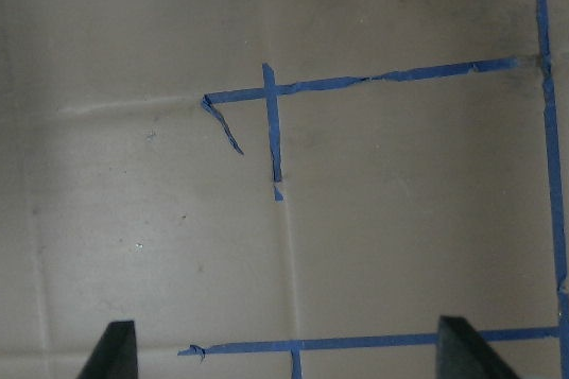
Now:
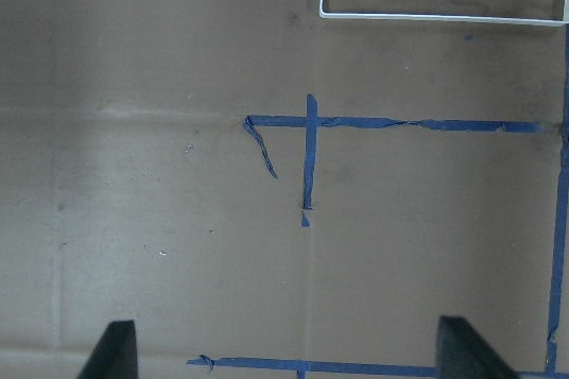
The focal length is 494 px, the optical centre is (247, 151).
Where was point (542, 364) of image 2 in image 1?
[555, 317]
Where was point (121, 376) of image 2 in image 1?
on the gripper
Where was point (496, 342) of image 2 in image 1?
[500, 300]
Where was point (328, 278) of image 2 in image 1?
[310, 252]
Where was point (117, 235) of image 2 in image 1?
[92, 232]
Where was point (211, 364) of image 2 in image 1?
[202, 353]
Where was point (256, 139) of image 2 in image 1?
[216, 117]
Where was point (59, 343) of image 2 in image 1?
[52, 348]
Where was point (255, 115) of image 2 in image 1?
[212, 93]
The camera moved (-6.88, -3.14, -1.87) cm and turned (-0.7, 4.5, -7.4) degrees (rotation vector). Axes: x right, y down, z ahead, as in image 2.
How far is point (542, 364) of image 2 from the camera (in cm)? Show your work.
Match in image 1: (555, 317)
Lens distortion: small
Corrected for the turn = (555, 317) rotated by (0.7, -4.5, 7.4) degrees = (480, 338)
Shift in x = 480 - 542 = -62 px
Pixels from centre = 480 - 247 = 233 px
Depth = (focal length × move right - pixels from centre × move ahead) / shift = (494 × (-6.88) - 233 × (-1.87)) / (-62) = (-3398.72 - (-435.71)) / (-62) = -2963.01 / (-62) = 47.8 cm
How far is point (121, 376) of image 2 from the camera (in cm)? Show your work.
Match in image 1: it moves with the camera, so can't triangulate
Estimated depth ≈ 12.9 cm
